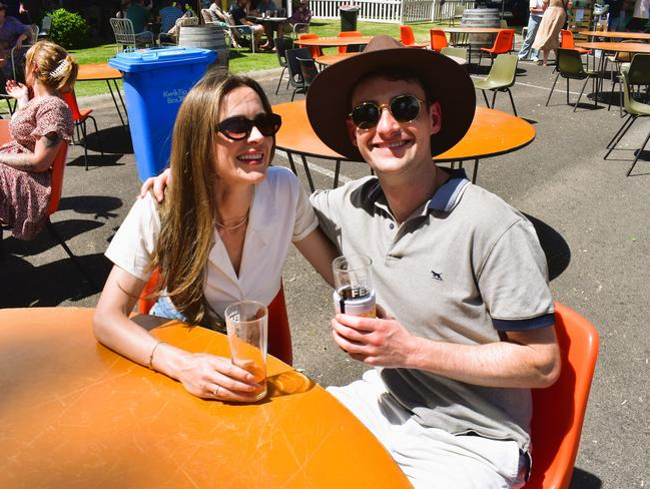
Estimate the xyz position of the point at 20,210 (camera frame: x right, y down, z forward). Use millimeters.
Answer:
(-2091, -230, 3688)

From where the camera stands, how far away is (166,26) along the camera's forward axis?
1689 centimetres

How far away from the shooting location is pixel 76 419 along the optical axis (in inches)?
52.4

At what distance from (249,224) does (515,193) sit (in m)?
4.83

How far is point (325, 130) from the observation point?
6.93 feet

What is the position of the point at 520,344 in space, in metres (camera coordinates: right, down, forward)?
(0.54, 0.27, 1.48)

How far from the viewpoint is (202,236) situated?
1786 millimetres

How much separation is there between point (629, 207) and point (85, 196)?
5945 mm

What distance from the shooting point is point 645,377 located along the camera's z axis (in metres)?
3.14

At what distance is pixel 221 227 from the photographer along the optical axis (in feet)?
6.38

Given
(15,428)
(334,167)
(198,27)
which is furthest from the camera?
(198,27)

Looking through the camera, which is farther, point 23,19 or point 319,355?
point 23,19

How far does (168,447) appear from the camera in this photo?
1243mm

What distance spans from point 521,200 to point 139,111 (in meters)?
4.36

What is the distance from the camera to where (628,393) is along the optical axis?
3.01 m

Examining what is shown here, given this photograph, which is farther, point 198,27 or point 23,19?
point 23,19

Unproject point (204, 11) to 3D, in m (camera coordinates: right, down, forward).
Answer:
(-4.00, -7.74, 17.86)

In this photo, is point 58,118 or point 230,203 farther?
point 58,118

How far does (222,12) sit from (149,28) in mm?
2558

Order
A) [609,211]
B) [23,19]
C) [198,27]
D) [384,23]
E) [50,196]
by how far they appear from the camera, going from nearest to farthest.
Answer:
[50,196] → [609,211] → [198,27] → [23,19] → [384,23]

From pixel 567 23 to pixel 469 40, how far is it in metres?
3.88

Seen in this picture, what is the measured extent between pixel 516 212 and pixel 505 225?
0.29ft

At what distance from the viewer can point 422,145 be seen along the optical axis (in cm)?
173
